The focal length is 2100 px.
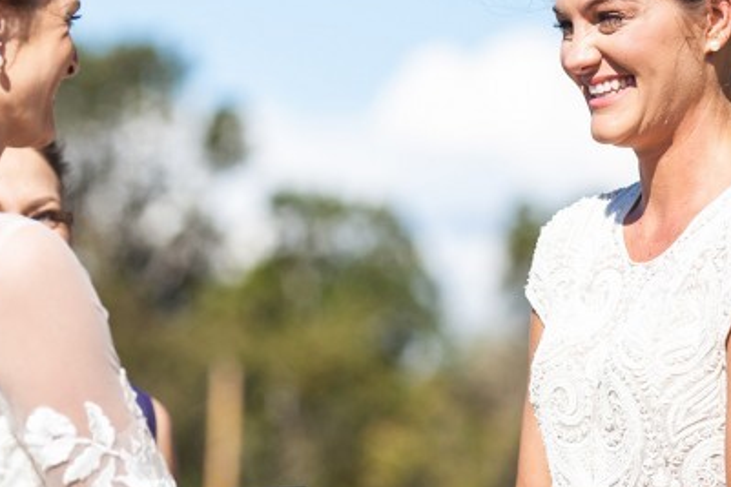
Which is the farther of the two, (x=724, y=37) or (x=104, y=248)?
(x=104, y=248)

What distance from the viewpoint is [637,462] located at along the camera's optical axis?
3.70 meters

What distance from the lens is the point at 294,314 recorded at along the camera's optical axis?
5767cm

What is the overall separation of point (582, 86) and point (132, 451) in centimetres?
129

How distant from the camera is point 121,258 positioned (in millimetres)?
58931

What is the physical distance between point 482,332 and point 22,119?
176 feet

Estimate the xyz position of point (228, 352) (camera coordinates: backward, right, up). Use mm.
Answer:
(-48496, -3161, -2529)

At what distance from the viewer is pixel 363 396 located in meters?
49.9

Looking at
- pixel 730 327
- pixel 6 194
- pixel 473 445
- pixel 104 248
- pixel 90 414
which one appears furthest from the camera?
pixel 104 248

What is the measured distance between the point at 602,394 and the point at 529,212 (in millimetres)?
49339

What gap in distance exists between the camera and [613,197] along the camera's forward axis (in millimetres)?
4179

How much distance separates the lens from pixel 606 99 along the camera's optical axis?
389cm

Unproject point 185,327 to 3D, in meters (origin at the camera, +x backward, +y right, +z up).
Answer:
(-50.37, -4.34, -2.01)

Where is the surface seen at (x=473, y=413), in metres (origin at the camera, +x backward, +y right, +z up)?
(-49.70, 2.54, -4.00)

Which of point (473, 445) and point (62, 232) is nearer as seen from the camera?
point (62, 232)

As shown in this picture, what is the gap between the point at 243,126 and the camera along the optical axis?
62.6 metres

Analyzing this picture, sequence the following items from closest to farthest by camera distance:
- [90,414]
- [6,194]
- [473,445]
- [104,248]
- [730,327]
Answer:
[90,414]
[730,327]
[6,194]
[473,445]
[104,248]

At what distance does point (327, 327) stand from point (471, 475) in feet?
34.2

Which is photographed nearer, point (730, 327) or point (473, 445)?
point (730, 327)

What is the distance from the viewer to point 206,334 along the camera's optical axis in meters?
49.6

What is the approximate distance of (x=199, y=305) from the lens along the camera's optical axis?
5584 centimetres

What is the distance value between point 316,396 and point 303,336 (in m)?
1.47

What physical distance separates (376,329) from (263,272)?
3702 mm
